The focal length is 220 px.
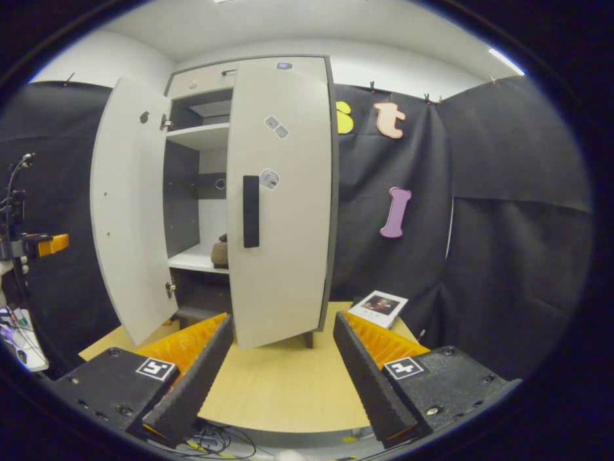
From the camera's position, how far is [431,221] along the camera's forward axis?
1049 millimetres

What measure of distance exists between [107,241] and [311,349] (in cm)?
72.4

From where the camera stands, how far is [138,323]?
35.9 cm

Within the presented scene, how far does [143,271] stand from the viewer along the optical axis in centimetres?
42.1

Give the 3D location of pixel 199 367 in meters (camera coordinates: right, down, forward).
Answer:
(-0.049, 0.076, 0.070)

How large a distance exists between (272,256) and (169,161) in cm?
47.8

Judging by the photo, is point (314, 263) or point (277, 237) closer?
point (277, 237)

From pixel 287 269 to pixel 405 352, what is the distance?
43.3cm

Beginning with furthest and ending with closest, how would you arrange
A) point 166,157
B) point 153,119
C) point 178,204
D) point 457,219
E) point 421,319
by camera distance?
point 421,319 > point 457,219 > point 178,204 > point 166,157 > point 153,119

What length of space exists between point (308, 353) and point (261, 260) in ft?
1.474

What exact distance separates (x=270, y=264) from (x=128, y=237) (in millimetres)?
362

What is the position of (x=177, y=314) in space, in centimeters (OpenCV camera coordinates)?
(-43.1, 32.7, 55.8)

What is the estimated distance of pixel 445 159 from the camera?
97.5 cm

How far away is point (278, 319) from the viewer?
1.698 feet

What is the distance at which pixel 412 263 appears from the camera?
1.096 m

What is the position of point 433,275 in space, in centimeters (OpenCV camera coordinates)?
(78.8, 29.8, 109.3)

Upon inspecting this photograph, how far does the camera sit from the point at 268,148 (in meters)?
0.428

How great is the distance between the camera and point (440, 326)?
99.8cm

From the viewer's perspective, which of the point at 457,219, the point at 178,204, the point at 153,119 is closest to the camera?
the point at 153,119

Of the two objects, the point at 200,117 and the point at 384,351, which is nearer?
the point at 384,351

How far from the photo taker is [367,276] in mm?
1113

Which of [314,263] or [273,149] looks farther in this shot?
[314,263]
